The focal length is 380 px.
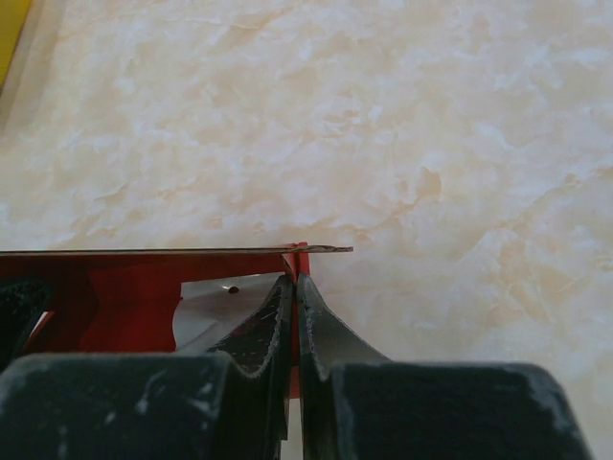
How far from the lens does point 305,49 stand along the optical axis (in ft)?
0.955

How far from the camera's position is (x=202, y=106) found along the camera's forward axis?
28.6 cm

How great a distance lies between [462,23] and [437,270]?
0.634ft

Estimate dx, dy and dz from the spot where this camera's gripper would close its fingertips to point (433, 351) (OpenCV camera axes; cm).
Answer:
(6.8, 4.0, 4.0)

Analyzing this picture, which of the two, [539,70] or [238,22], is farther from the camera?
[238,22]

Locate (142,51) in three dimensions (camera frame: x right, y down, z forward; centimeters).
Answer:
(-14.4, -15.9, 32.5)

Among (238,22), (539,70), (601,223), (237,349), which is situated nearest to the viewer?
(237,349)

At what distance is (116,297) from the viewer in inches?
8.70

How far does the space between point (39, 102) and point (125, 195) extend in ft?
0.483

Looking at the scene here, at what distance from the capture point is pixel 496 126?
0.770 ft

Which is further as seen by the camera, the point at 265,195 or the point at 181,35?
the point at 181,35

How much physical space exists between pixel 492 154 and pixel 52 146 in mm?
326

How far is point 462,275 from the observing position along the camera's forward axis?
20.2 cm

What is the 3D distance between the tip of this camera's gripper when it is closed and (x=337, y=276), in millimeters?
68

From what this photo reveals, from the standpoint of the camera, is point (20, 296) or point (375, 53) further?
point (375, 53)

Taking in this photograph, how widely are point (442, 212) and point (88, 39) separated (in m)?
0.353

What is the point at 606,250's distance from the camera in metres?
0.194

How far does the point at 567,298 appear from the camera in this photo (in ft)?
0.617

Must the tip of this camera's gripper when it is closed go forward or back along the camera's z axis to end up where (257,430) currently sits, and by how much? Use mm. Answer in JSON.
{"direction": "back", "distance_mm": 101}

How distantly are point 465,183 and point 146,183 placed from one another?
213 mm

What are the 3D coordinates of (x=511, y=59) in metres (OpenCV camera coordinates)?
(0.140, -0.118, 0.253)

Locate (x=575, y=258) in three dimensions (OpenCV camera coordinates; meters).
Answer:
(0.141, 0.013, 0.195)

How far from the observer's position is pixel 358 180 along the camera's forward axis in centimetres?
23.6

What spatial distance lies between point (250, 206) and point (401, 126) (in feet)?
0.368

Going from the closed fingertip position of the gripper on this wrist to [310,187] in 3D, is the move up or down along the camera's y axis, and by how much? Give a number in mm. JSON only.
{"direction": "up", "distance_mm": 49}

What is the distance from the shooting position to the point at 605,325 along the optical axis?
0.591 ft

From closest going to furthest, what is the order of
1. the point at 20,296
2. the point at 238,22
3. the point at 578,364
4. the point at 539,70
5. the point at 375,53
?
the point at 20,296, the point at 578,364, the point at 539,70, the point at 375,53, the point at 238,22
